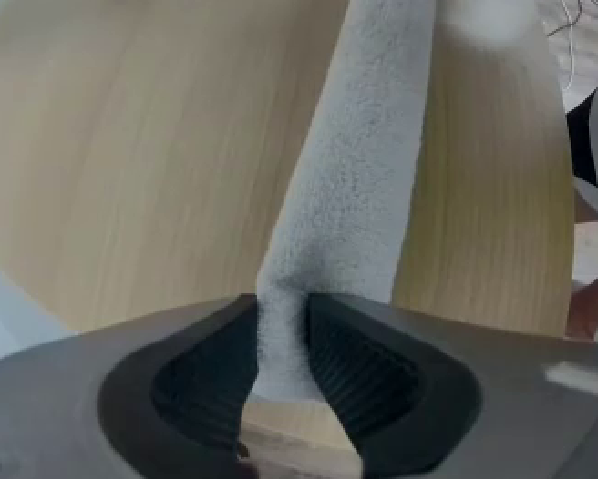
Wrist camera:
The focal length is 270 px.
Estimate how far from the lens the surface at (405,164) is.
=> ~13.2 cm
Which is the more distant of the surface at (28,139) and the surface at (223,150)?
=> the surface at (28,139)
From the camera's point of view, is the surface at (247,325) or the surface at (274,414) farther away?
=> the surface at (274,414)
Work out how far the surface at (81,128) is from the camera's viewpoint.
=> ~16.4 cm
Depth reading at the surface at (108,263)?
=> ~15.5 cm
